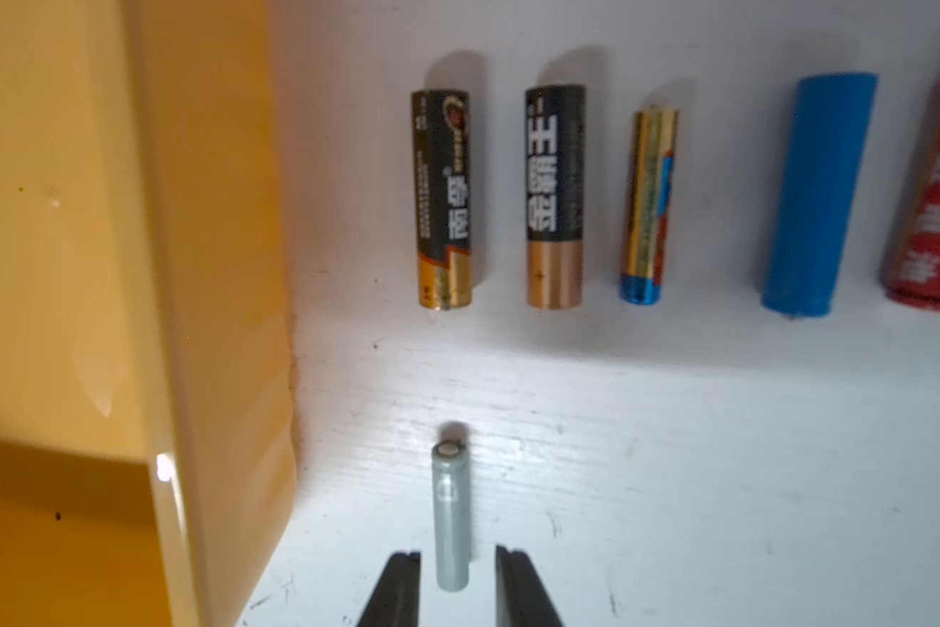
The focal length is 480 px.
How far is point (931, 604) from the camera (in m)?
0.134
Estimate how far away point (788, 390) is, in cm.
12.5
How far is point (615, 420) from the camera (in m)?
0.133
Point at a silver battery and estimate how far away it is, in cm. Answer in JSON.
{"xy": [452, 517], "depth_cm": 13.8}
